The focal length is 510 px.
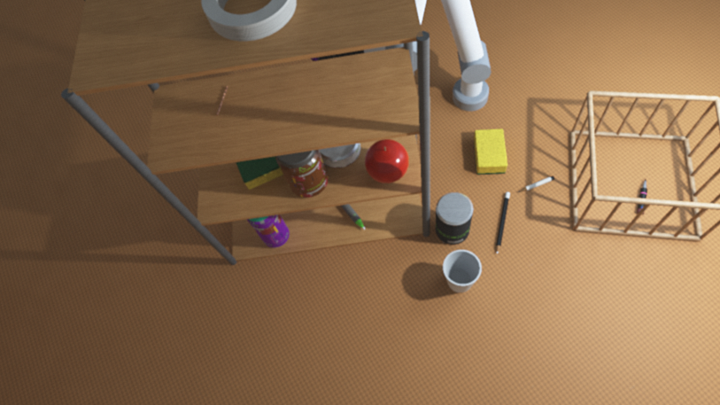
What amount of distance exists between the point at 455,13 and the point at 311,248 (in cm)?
56.9

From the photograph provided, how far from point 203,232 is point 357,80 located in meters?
0.419

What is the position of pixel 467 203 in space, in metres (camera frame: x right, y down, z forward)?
(0.215, 0.002, 1.024)

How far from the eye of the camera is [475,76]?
3.777ft

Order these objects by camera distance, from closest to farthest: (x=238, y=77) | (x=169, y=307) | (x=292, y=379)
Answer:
1. (x=238, y=77)
2. (x=292, y=379)
3. (x=169, y=307)

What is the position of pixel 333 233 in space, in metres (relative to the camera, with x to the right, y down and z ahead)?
(-0.059, 0.069, 1.145)

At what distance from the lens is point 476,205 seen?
114.0 cm

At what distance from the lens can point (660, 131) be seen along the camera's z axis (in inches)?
45.96

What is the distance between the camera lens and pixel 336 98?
32.46 inches

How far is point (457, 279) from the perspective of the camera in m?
1.065

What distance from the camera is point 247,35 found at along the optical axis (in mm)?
629

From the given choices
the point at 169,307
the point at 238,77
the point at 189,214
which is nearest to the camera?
the point at 238,77

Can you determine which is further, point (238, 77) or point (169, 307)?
point (169, 307)

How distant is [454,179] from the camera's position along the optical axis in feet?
3.860

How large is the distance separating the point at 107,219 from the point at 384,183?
0.709 m

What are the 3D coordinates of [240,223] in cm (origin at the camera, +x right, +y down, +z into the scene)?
(-27.3, 4.9, 118.5)

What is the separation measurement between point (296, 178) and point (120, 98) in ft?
2.556

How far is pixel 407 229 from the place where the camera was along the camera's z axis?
3.696 feet

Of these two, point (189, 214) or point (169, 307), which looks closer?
point (189, 214)

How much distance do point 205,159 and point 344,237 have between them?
41.8 cm

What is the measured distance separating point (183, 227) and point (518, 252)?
75.8 centimetres

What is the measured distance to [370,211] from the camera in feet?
3.800
